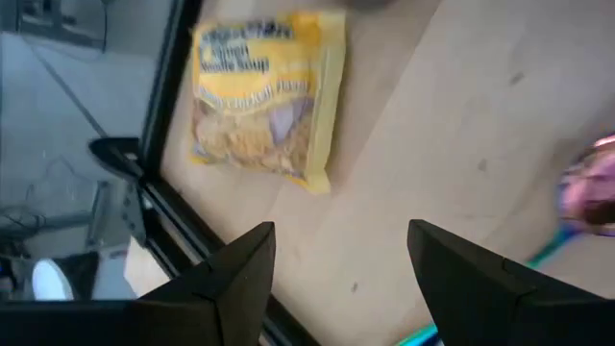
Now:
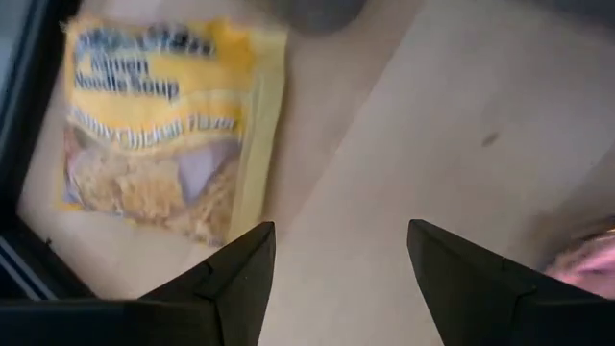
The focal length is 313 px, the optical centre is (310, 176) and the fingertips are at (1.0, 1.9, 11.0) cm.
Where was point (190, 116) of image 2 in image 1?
[277, 83]
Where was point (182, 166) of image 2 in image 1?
[272, 119]
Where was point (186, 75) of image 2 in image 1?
[274, 53]
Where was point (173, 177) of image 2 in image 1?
[266, 127]
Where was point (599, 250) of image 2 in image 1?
[603, 158]
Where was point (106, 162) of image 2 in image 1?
[221, 123]
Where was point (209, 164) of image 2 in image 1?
[291, 116]
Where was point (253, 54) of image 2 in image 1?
[320, 32]
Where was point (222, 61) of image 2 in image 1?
[298, 40]
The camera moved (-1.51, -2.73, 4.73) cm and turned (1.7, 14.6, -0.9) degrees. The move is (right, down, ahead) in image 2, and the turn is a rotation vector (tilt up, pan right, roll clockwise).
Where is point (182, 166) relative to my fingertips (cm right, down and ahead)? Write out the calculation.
Same point in image 1: (272, 119)
Lens distortion: small
Without the rotation = (272, 119) rotated by (-1.7, -14.6, 0.9) degrees = (188, 124)
Disparity in y = 124 - 166 = -42 px
Pixels from centre = 124 - 176 = -52 px
Depth = (focal length · move down - pixels from centre · move ahead) / disparity = (313 · (-2.73) - (-52) · 4.73) / (-42) = (-854.49 - (-245.96)) / (-42) = -608.53 / (-42) = 14.5 cm
Right of the camera = (x - centre x) · depth / focal length = (182 - 310) · 14.5 / 313 = -5.9 cm
Down from the camera = (y - centre y) · depth / focal length = (166 - 176) · 14.5 / 313 = -0.5 cm
Offset = (right, down, depth) - fingertips = (-5.9, -0.5, 14.5) - (1.0, 1.9, 11.0) = (-6.9, -2.4, 3.5) cm
Between the fingers? no
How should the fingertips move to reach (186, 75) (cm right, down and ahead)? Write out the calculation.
Same point in image 1: (274, 53)
Lens distortion: small
Without the rotation = (274, 53) rotated by (-1.7, -14.6, 0.9) degrees = (192, 55)
Disparity in y = 55 - 75 = -20 px
Pixels from centre = 55 - 176 = -121 px
Depth = (focal length · move down - pixels from centre · move ahead) / disparity = (313 · (-2.73) - (-121) · 4.73) / (-20) = (-854.49 - (-572.33)) / (-20) = -282.16 / (-20) = 14.1 cm
Right of the camera = (x - centre x) · depth / focal length = (186 - 310) · 14.1 / 313 = -5.6 cm
Down from the camera = (y - centre y) · depth / focal length = (75 - 176) · 14.1 / 313 = -4.5 cm
Offset = (right, down, depth) - fingertips = (-5.6, -4.5, 14.1) - (1.0, 1.9, 11.0) = (-6.6, -6.4, 3.1) cm
Between the fingers? no
